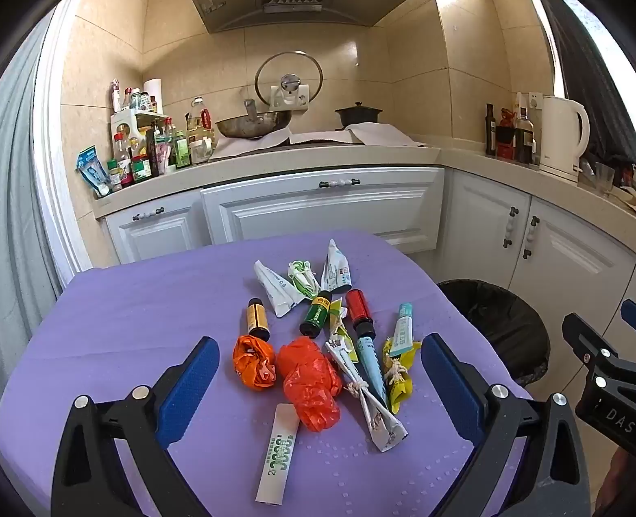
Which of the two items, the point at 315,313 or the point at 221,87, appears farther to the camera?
the point at 221,87

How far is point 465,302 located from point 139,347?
0.593 m

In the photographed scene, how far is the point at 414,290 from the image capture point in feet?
1.063

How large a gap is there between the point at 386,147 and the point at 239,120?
20.24 inches

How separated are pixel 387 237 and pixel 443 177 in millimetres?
294

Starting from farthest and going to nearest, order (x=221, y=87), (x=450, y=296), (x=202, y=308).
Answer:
(x=221, y=87)
(x=450, y=296)
(x=202, y=308)

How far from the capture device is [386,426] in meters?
0.152

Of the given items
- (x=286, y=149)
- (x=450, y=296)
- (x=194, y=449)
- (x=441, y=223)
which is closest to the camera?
(x=194, y=449)

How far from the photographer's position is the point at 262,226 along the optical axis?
2.323 ft

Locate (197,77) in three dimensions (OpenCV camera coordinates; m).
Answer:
(-0.607, -0.923, 0.907)

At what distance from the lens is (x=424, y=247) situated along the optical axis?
86.6cm

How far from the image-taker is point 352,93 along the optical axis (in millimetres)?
1100

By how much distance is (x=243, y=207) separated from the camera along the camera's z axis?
674 mm

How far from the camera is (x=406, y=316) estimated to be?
253 millimetres

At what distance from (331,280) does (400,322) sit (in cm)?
12.7

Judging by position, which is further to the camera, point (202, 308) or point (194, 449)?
point (202, 308)

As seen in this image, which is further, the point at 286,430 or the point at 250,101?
the point at 250,101

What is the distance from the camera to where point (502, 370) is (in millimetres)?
183

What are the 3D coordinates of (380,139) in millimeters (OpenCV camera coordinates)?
(215, -412, 774)

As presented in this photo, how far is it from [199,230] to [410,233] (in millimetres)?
699

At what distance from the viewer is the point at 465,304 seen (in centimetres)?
46.5

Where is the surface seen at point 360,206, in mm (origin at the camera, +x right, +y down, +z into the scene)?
(128, -160, 742)

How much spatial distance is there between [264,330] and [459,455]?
22.5 centimetres
